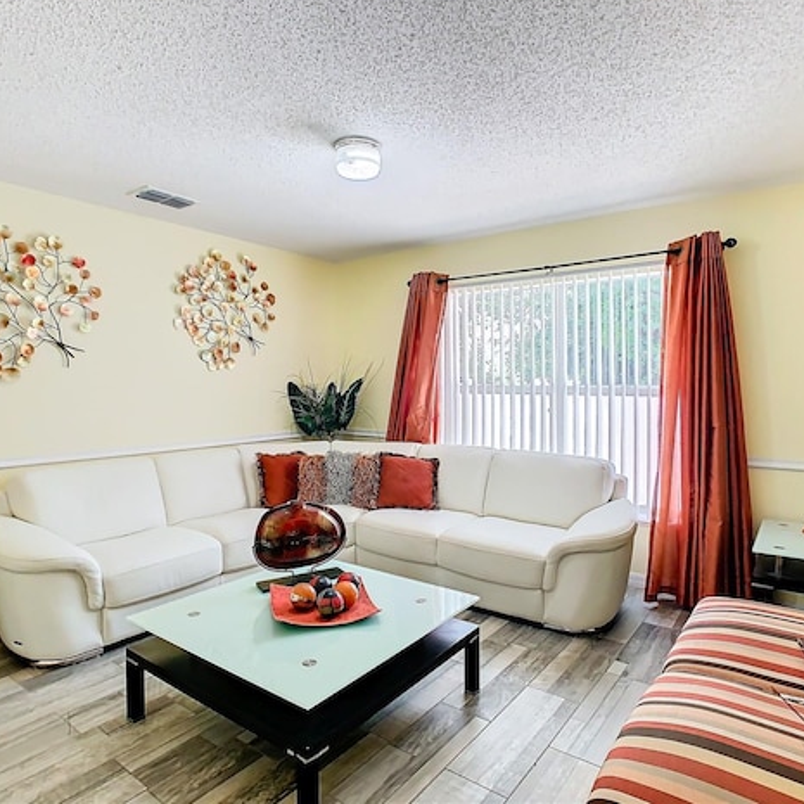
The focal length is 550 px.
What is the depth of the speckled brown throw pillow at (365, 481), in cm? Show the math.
Endpoints: (368, 454), (363, 509)
Physical span ≈ 38.8 cm
Apparent span = √((368 - 363)² + (509 - 454)²) = 55 px
Distance = focal length × physical span / apparent span = 550 × 38.8 / 55 = 388.0 cm
